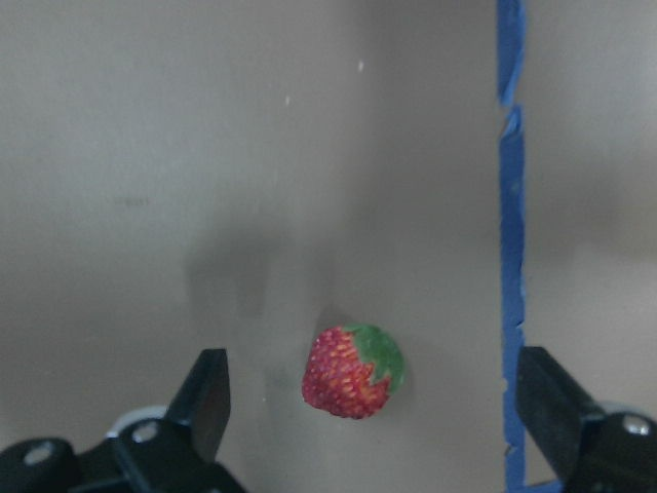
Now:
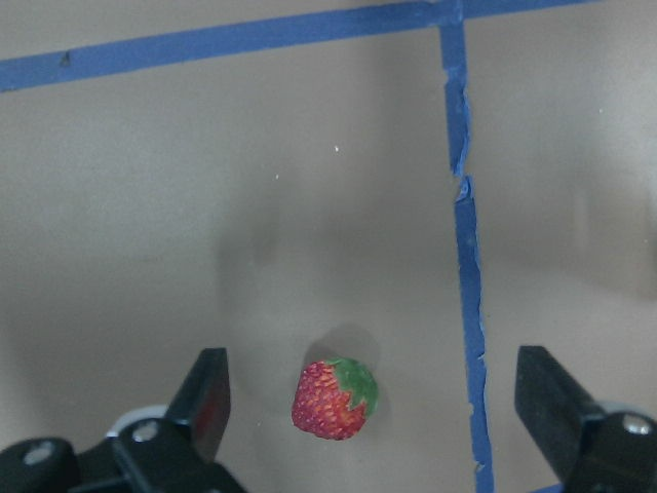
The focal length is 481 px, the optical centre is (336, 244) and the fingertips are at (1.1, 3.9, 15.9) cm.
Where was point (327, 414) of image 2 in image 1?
[344, 389]
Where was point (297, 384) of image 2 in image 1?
[308, 354]
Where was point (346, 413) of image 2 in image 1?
[367, 388]
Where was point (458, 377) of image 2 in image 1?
[492, 349]
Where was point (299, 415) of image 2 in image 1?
[311, 390]
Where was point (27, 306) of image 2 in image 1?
out of view
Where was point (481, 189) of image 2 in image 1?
[533, 123]
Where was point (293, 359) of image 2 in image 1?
[303, 326]
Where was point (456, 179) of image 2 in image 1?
[504, 109]
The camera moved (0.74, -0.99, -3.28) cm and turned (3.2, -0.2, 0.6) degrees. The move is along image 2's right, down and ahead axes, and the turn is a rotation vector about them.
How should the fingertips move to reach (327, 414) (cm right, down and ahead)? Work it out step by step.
Match in image 1: (344, 389)
Lens distortion: small
Without the rotation = (344, 389) rotated by (-3.2, 0.2, -0.6) degrees = (348, 419)
Shift in x = 348 - 327 = 21 px
Pixels from centre = 348 - 336 = 12 px
Depth = (focal length · move right - pixels from centre · move ahead) / shift = (481 · 0.74 - 12 · (-3.28)) / 21 = (355.94 - (-39.36)) / 21 = 395.3 / 21 = 18.8 cm
Right of the camera = (x - centre x) · depth / focal length = (327 - 336) · 18.8 / 481 = -0.4 cm
Down from the camera = (y - centre y) · depth / focal length = (414 - 244) · 18.8 / 481 = 6.6 cm
From the fingertips = (right, down, depth) - fingertips = (-0.4, 6.6, 18.8) - (1.1, 3.9, 15.9) = (-1.5, 2.7, 2.9) cm
Would the fingertips close on that exact spot? no
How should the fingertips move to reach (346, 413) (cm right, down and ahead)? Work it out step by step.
Match in image 1: (367, 388)
Lens distortion: small
Without the rotation = (367, 388) rotated by (-3.2, 0.2, -0.6) degrees = (371, 417)
Shift in x = 371 - 346 = 25 px
Pixels from centre = 371 - 336 = 35 px
Depth = (focal length · move right - pixels from centre · move ahead) / shift = (481 · 0.74 - 35 · (-3.28)) / 25 = (355.94 - (-114.8)) / 25 = 470.74 / 25 = 18.8 cm
Right of the camera = (x - centre x) · depth / focal length = (346 - 336) · 18.8 / 481 = 0.4 cm
Down from the camera = (y - centre y) · depth / focal length = (413 - 244) · 18.8 / 481 = 6.6 cm
From the fingertips = (right, down, depth) - fingertips = (0.4, 6.6, 18.8) - (1.1, 3.9, 15.9) = (-0.7, 2.7, 2.9) cm
Would the fingertips close on that exact spot? no
